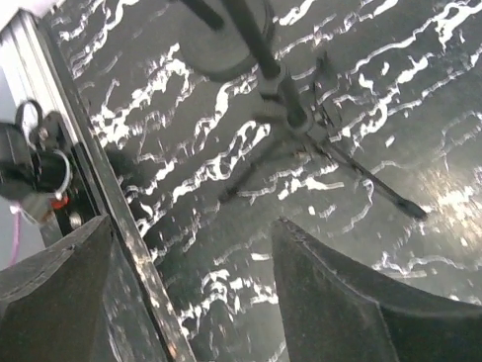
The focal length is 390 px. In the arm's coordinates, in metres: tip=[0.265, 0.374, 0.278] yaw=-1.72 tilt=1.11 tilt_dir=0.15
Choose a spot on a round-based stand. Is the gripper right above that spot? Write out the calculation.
Round-based stand: at (218, 53)
Going straight down, the gripper lands at: (329, 235)
Offset right in the image ≈ -0.104 m
Offset up in the image ≈ 0.200 m
Image right, in the arm's axes = (cos(yaw), sin(yaw)) = (cos(-1.72), sin(-1.72)) = (-0.149, -0.989)
Image up, in the arm's axes = (-sin(yaw), cos(yaw)) = (0.989, -0.149)
Move = offset right · image right + offset up · image up = -0.104 · (-0.149, -0.989) + 0.200 · (0.989, -0.149) = (0.213, 0.073) m
Target = tip + move = (0.265, 0.374) + (0.213, 0.073) = (0.478, 0.447) m
Distance to move = √(0.213² + 0.073²) = 0.225 m
Lined up (within 0.02 m)? 0.225 ≥ 0.02, so no
